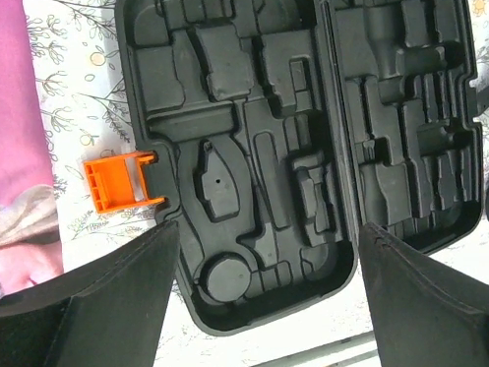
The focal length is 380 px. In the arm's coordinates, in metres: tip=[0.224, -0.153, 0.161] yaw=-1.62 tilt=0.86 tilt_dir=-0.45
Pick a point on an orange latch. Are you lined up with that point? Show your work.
Orange latch: pixel (115, 178)
Going straight down, the gripper lands at: (192, 186)
Offset right in the picture ≈ -0.050 m
Offset up in the picture ≈ 0.007 m
Picture right, in the arm's axes = (cos(yaw), sin(yaw)) = (cos(-1.62), sin(-1.62)) = (-0.049, -0.999)
Picture up, in the arm's axes = (-sin(yaw), cos(yaw)) = (0.999, -0.049)
Move = offset right × picture right + offset up × picture up = -0.050 × (-0.049, -0.999) + 0.007 × (0.999, -0.049) = (0.009, 0.050) m
Target = tip + move = (0.224, -0.153) + (0.009, 0.050) = (0.233, -0.103) m
Distance to move = √(0.009² + 0.050²) = 0.051 m
Lined up (within 0.02 m)? 0.051 ≥ 0.02, so no
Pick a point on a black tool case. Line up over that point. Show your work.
Black tool case: pixel (301, 115)
Going straight down, the gripper lands at: (192, 186)
Offset right in the picture ≈ 0.088 m
Offset up in the picture ≈ 0.052 m
Picture right, in the arm's axes = (cos(yaw), sin(yaw)) = (cos(-1.62), sin(-1.62)) = (-0.049, -0.999)
Picture up, in the arm's axes = (-sin(yaw), cos(yaw)) = (0.999, -0.049)
Move = offset right × picture right + offset up × picture up = 0.088 × (-0.049, -0.999) + 0.052 × (0.999, -0.049) = (0.048, -0.090) m
Target = tip + move = (0.224, -0.153) + (0.048, -0.090) = (0.272, -0.243) m
Distance to move = √(0.048² + (-0.090)²) = 0.102 m
Lined up before the move (within 0.02 m)? 0.102 ≥ 0.02, so no
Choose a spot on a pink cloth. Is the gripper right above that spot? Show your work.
Pink cloth: pixel (4, 156)
Going straight down, the gripper lands at: (192, 186)
Offset right in the picture ≈ -0.108 m
Offset up in the picture ≈ 0.024 m
Picture right, in the arm's axes = (cos(yaw), sin(yaw)) = (cos(-1.62), sin(-1.62)) = (-0.049, -0.999)
Picture up, in the arm's axes = (-sin(yaw), cos(yaw)) = (0.999, -0.049)
Move = offset right × picture right + offset up × picture up = -0.108 × (-0.049, -0.999) + 0.024 × (0.999, -0.049) = (0.029, 0.107) m
Target = tip + move = (0.224, -0.153) + (0.029, 0.107) = (0.253, -0.046) m
Distance to move = √(0.029² + 0.107²) = 0.111 m
Lined up (within 0.02 m)? 0.111 ≥ 0.02, so no
